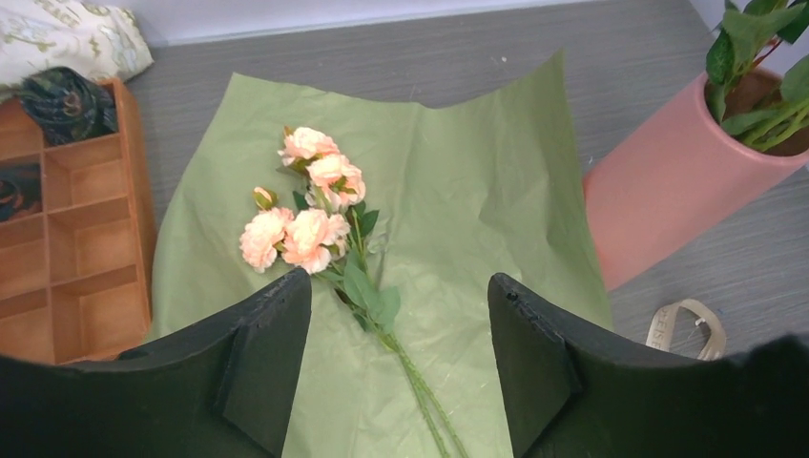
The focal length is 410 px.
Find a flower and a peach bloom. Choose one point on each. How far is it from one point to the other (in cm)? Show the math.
Flower: pixel (262, 236), depth ≈ 44.2 cm
Peach bloom: pixel (307, 143), depth ≈ 47.2 cm
Offset across the image ≈ 11.3 cm
Depth offset = 47.2 − 44.2 = 3.0 cm
Straight-line distance = √(offset across the image² + depth offset²) = √(11.3² + 3.0²) = 11.7 cm
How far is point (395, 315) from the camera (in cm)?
47.2
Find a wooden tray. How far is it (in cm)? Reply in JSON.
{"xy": [76, 248], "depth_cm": 46.7}
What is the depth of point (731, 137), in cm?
26.5
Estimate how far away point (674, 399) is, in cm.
4.9
